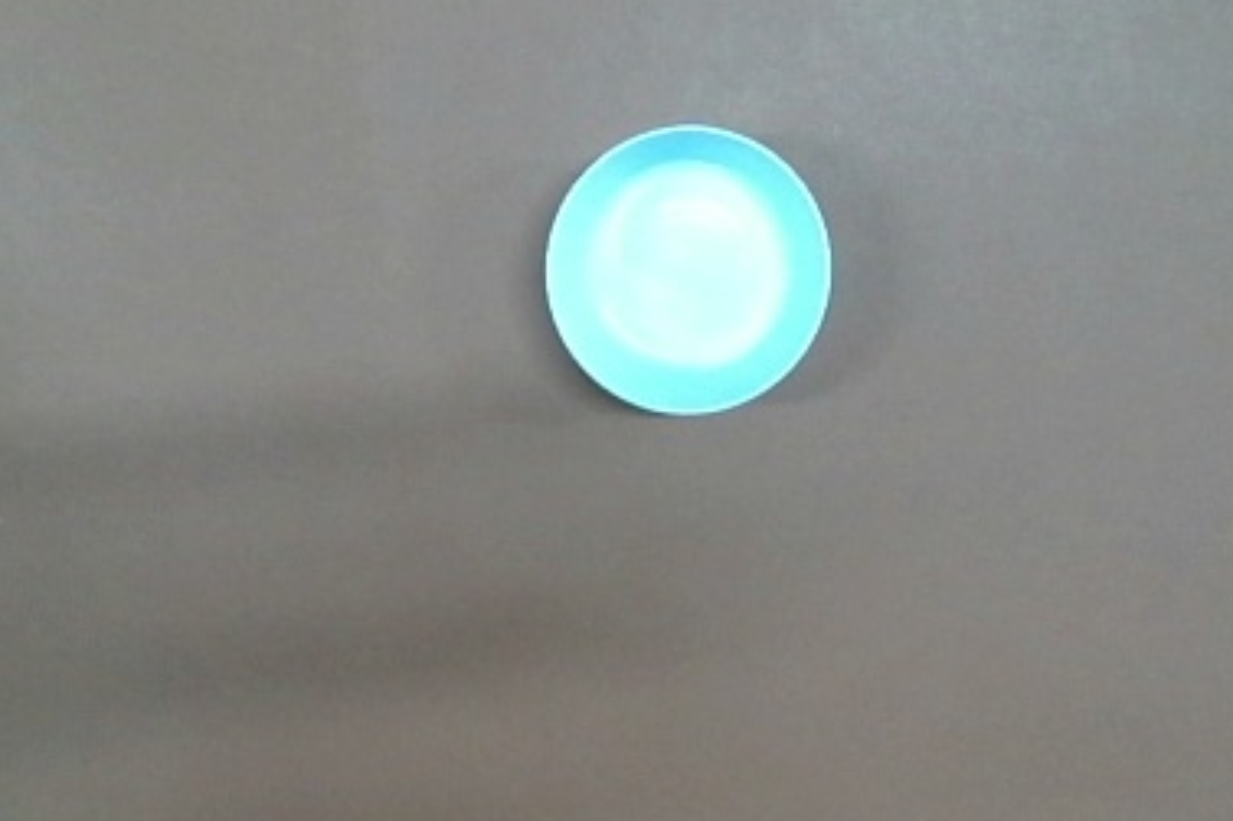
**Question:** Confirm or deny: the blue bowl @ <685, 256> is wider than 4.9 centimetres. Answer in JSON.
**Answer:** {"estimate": true}

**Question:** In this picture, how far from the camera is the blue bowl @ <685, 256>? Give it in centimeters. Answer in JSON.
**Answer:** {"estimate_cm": 55.7}

